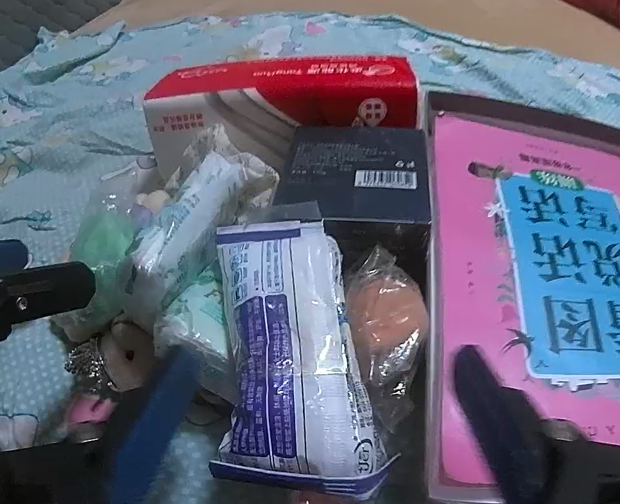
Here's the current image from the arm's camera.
### Could you check if the spot at pixel 561,188 is closer to the camera than 500mm?
A: Yes
B: No
A

### what is distance of the spot at pixel 225,162 to the camera
A: 253mm
B: 121mm
C: 175mm
D: 84mm
C

### distance from camera to the spot at pixel 192,144?
A: 466mm
B: 234mm
C: 117mm
B

### depth check: the spot at pixel 551,28 beyond the spot at pixel 452,499?
A: Yes
B: No
A

### Is the spot at pixel 163,36 more than 1000mm from where the picture was taken?
A: Yes
B: No
B

